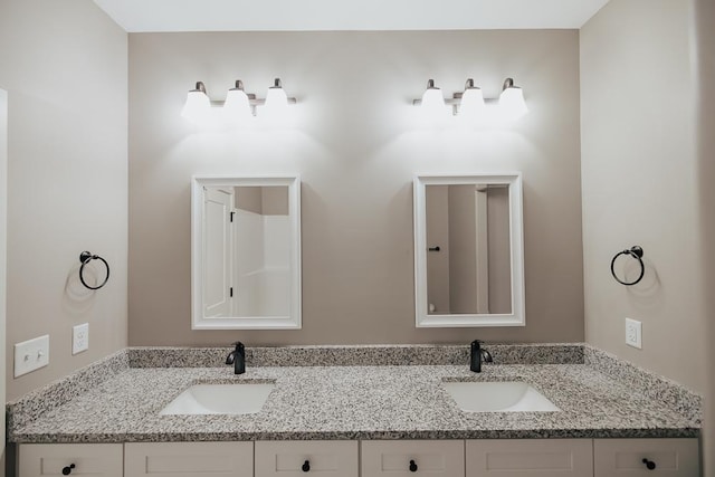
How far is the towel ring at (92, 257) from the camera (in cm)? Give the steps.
Opposite edges: (90, 252), (90, 290)
Actual size ≈ 15.6 cm
Size in pixels = 290 - 252 = 38 px
Focal length ≈ 390 px
Distance = focal length × actual size / size in pixels = 390 × 15.6 / 38 = 160.1 cm
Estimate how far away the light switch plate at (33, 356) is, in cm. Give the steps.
Opposite edges: (48, 335), (14, 377)
Actual size ≈ 18.9 cm
Size in pixels = √((48 - 14)² + (377 - 335)²) = 54 px
Distance = focal length × actual size / size in pixels = 390 × 18.9 / 54 = 136.5 cm
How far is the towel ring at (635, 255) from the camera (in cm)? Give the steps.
Opposite edges: (632, 246), (632, 286)
Actual size ≈ 15.8 cm
Size in pixels = 286 - 246 = 40 px
Distance = focal length × actual size / size in pixels = 390 × 15.8 / 40 = 154.1 cm
